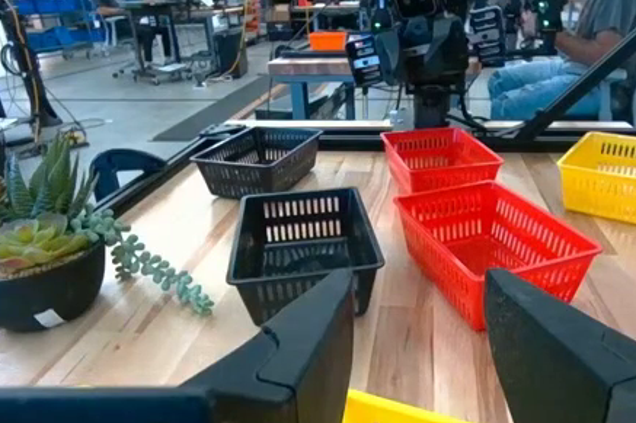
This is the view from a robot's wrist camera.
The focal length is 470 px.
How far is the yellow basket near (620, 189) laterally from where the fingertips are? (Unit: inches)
right by 9.3 in
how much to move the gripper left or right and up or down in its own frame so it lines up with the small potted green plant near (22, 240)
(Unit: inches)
left by 10.7 in, down by 3.1 in
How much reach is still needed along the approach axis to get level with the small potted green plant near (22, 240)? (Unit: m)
about 0.212 m
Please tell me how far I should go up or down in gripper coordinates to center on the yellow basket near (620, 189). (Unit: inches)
down by 3.6 in
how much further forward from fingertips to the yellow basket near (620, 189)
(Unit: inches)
about 14.6 in
